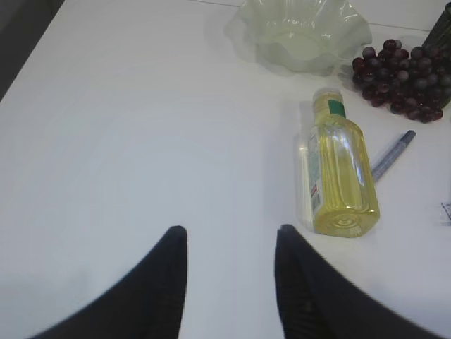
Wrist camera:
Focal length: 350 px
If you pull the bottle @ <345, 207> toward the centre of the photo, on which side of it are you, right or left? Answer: Left
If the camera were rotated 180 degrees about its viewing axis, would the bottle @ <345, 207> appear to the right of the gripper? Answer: No
